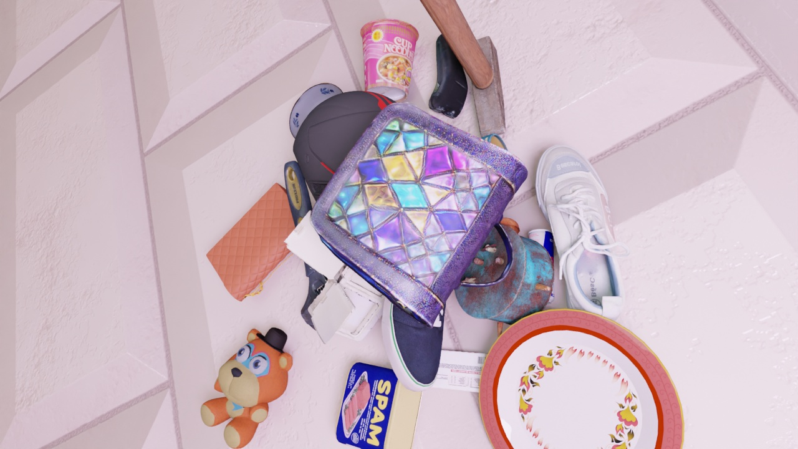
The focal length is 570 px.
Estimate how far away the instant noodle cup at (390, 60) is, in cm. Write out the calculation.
Edge pixels: (394, 19), (395, 101)
Real span across the line of sight ≈ 13.3 cm
Apparent span = sqrt((395 - 394)^2 + (101 - 19)^2) = 82 px
Distance from the camera = focal length * real span / apparent span = 570 * 13.3 / 82 = 92.5 cm
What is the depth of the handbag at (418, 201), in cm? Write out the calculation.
Edge pixels: (482, 139), (385, 297)
Real span across the line of sight ≈ 21.5 cm
Apparent span = sqrt((482 - 385)^2 + (297 - 139)^2) = 185 px
Distance from the camera = focal length * real span / apparent span = 570 * 21.5 / 185 = 66.2 cm
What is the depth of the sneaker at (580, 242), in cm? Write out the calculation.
Edge pixels: (560, 144), (608, 318)
Real span across the line of sight ≈ 21.8 cm
Apparent span = sqrt((608 - 560)^2 + (318 - 144)^2) = 180 px
Distance from the camera = focal length * real span / apparent span = 570 * 21.8 / 180 = 69.0 cm
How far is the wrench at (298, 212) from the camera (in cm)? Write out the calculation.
Edge pixels: (293, 161), (313, 328)
Real span across the line of sight ≈ 25.9 cm
Apparent span = sqrt((313 - 293)^2 + (328 - 161)^2) = 168 px
Distance from the camera = focal length * real span / apparent span = 570 * 25.9 / 168 = 87.9 cm
